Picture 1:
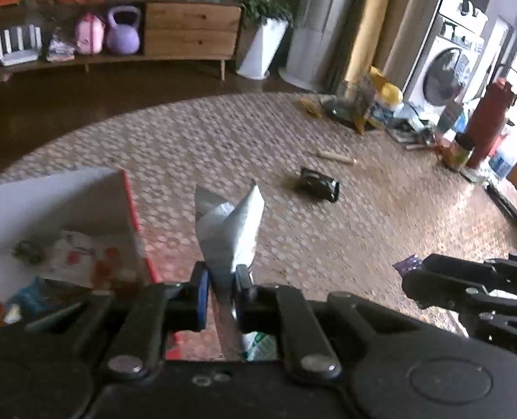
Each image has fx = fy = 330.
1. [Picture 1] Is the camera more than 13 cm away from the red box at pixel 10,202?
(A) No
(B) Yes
B
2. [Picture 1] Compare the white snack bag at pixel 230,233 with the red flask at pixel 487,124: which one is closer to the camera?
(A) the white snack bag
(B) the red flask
A
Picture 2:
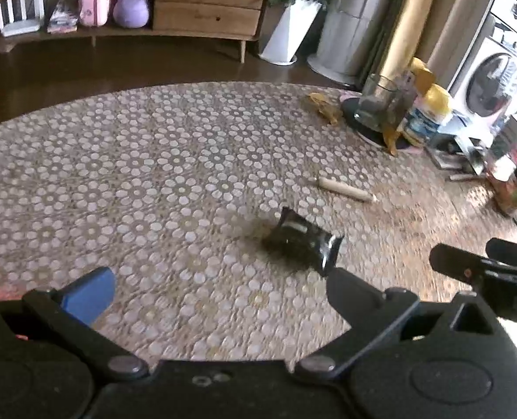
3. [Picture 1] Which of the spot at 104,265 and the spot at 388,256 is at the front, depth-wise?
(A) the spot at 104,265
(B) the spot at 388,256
A
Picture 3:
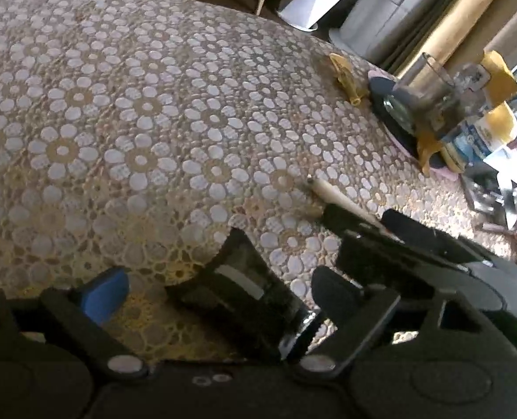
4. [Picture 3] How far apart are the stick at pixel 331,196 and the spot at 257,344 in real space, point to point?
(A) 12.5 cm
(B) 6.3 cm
A
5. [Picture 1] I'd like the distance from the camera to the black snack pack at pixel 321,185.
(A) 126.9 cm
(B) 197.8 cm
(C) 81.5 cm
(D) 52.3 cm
D
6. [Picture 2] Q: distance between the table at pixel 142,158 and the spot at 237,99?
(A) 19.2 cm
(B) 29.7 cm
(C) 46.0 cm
A
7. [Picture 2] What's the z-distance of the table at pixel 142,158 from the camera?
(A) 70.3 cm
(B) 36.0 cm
B
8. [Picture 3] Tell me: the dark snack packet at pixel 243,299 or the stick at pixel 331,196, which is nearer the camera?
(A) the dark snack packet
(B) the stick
A
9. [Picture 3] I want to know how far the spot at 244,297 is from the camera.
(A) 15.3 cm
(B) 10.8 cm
A
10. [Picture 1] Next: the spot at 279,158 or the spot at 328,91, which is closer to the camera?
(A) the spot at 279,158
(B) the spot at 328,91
A
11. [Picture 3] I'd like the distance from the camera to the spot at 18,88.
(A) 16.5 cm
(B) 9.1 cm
A
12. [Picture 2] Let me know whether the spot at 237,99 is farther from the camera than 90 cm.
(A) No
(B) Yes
A
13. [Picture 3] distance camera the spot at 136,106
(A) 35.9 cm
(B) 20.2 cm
B
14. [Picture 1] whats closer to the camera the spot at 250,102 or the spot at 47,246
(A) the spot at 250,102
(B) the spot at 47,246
B
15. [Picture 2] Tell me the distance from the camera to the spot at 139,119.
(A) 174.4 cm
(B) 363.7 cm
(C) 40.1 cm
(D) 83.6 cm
C
